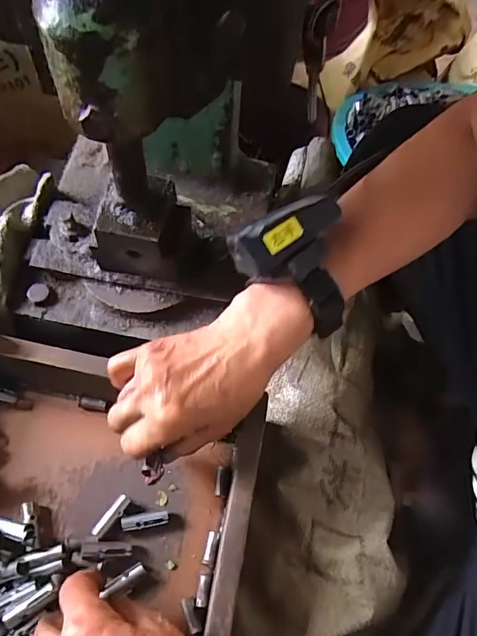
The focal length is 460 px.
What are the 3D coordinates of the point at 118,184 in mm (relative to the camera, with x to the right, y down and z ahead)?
(-86, -91, 337)

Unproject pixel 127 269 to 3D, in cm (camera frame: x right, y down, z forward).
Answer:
(-9.6, -3.9, 39.8)

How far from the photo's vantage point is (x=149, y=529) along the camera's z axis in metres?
0.339

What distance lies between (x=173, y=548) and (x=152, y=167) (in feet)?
1.158

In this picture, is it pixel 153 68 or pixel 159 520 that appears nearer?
pixel 153 68

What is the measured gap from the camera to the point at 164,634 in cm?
22.6

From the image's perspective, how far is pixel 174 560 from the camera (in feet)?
1.085

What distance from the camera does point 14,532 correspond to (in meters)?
0.311

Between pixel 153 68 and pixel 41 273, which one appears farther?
pixel 41 273

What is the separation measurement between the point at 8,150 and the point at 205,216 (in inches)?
15.37

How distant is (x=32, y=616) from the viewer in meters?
0.280

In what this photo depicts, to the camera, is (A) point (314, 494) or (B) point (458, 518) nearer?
(A) point (314, 494)

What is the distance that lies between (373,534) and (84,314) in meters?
0.310

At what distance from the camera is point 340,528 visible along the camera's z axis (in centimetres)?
36.0

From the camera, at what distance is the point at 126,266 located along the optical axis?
1.297 feet

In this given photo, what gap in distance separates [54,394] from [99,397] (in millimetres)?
43

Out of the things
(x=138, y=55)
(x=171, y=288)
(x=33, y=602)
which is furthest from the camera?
(x=171, y=288)

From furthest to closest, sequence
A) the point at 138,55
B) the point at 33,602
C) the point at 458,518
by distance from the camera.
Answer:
the point at 458,518 > the point at 33,602 > the point at 138,55

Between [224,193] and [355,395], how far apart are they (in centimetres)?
23.7

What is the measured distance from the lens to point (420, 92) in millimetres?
856

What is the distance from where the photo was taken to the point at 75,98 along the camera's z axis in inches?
10.20

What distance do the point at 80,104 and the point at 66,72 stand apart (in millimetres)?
17

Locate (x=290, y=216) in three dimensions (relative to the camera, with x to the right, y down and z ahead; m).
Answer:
(0.031, -0.060, 0.299)
